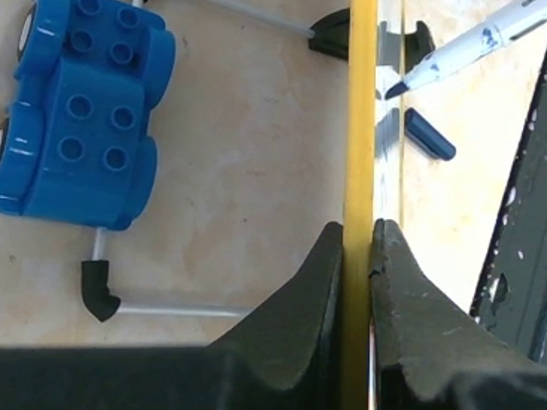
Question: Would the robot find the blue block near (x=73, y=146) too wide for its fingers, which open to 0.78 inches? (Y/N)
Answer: Y

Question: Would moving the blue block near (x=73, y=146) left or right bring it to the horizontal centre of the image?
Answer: right

